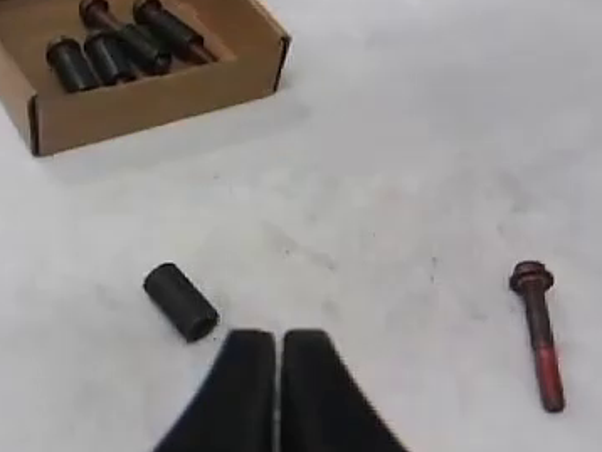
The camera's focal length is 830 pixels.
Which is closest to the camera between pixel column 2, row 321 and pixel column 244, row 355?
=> pixel column 244, row 355
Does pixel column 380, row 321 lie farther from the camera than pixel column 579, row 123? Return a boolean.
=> False
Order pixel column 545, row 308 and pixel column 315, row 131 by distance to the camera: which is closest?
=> pixel column 545, row 308
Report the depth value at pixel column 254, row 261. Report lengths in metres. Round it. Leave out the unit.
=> 0.40
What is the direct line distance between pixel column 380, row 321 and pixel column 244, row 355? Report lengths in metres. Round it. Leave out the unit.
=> 0.28
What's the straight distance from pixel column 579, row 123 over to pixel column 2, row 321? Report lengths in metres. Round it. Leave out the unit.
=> 0.36
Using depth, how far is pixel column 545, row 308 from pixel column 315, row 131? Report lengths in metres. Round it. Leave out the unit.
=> 0.16
